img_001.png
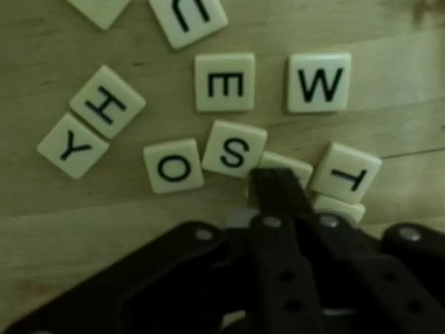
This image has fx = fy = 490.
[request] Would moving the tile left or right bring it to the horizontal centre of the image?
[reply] Right.
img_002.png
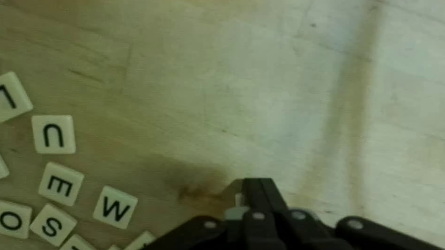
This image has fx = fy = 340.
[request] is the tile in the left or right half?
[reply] Left.
